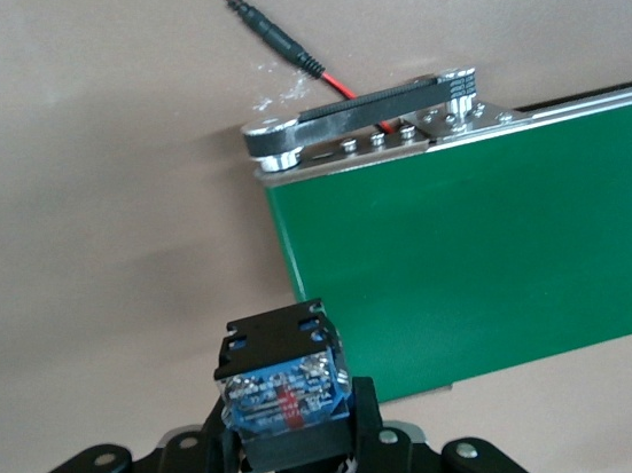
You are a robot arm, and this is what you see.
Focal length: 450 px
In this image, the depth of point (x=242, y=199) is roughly 27.9 centimetres.
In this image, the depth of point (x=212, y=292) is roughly 30.4 centimetres.
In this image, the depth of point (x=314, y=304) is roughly 14.7 centimetres.
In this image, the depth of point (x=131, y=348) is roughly 31.4 centimetres.
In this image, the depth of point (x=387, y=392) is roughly 26.6 centimetres.
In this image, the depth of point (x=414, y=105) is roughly 21.7 centimetres.
